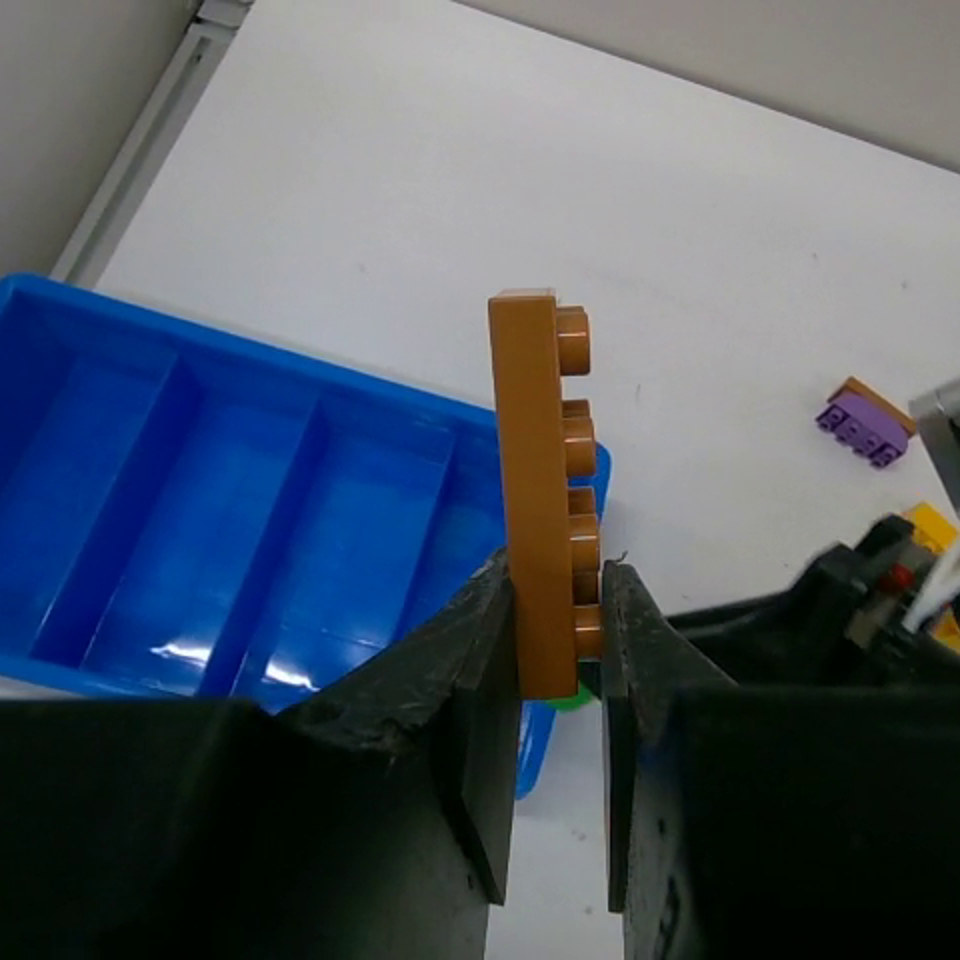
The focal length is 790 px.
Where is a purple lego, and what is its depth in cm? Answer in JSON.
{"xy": [865, 429], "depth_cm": 56.3}
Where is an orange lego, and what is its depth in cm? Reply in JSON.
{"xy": [541, 341], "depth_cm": 11.2}
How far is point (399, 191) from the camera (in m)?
0.585
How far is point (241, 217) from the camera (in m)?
0.550
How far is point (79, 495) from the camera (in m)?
0.457
